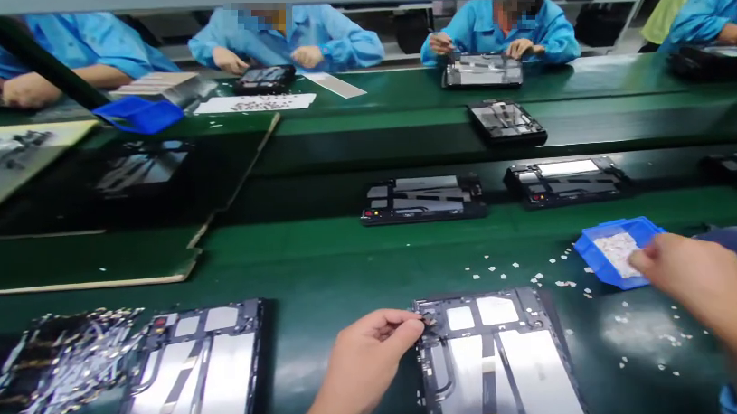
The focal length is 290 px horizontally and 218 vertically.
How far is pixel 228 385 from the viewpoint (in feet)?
1.296

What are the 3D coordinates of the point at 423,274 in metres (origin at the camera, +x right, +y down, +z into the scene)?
(0.090, 0.146, 0.464)

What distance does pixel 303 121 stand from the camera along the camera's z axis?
96.2cm

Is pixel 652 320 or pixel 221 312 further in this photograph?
pixel 221 312

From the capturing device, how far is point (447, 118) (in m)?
0.868

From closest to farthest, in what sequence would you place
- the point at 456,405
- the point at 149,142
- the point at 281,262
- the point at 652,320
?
the point at 456,405
the point at 652,320
the point at 281,262
the point at 149,142

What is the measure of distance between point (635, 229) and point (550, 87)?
0.827 metres

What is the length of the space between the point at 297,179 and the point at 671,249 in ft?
2.684

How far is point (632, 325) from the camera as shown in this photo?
30.9 cm

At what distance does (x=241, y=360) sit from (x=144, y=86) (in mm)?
1080

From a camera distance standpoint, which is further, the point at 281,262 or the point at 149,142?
the point at 149,142

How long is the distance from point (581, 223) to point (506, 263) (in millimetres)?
203

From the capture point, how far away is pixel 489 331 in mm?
278

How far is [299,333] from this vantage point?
45.4cm

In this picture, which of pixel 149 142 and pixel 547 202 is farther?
pixel 149 142

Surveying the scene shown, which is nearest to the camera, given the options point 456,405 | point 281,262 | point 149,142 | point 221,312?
point 456,405

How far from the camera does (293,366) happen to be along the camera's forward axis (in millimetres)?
426

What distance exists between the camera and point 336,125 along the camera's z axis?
0.924 m

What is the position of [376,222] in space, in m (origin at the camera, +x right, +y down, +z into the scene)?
(0.019, 0.040, 0.577)

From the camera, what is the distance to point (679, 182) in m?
0.480

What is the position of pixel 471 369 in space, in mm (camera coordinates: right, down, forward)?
(101, 222, 254)

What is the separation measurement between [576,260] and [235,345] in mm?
554

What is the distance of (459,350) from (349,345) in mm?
116
